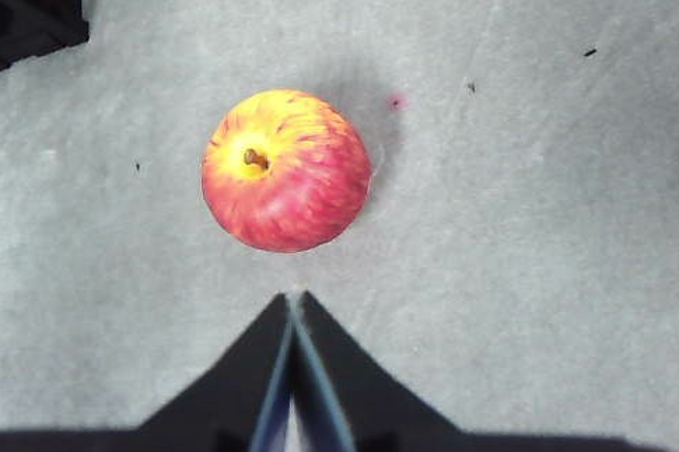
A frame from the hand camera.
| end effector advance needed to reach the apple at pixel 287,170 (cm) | 13.5 |
